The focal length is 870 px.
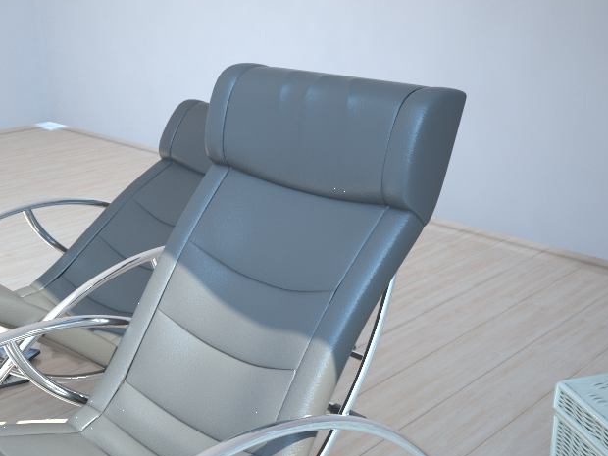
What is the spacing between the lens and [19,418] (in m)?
3.06

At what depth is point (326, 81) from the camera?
2.19 m

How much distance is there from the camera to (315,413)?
193 cm

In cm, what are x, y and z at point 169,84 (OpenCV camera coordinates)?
(-100, -106, 643)

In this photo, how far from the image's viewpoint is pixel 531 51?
14.2 feet

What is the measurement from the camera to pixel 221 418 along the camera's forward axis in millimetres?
2091

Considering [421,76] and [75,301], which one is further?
[421,76]

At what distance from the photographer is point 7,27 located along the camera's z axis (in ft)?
23.9

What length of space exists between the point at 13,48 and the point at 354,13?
3.61 meters

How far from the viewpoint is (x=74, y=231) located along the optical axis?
496cm

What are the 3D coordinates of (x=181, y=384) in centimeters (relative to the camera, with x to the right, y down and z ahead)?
(-31, 39, 220)

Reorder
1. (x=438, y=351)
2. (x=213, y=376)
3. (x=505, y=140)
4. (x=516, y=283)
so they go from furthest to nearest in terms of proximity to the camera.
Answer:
(x=505, y=140) > (x=516, y=283) > (x=438, y=351) > (x=213, y=376)

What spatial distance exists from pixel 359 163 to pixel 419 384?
141 cm

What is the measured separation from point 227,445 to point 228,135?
38.2 inches

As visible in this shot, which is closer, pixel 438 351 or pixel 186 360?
pixel 186 360

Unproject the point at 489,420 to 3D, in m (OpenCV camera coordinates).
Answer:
(0.64, 0.66, 3.00)

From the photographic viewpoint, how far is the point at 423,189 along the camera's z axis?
2.00 m

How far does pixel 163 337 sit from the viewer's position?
89.4 inches

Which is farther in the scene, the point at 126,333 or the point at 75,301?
the point at 75,301

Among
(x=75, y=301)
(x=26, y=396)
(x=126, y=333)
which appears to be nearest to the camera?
(x=126, y=333)

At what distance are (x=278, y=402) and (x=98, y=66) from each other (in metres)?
5.56

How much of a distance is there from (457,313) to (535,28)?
1513 mm

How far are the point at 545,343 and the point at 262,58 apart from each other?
2943mm
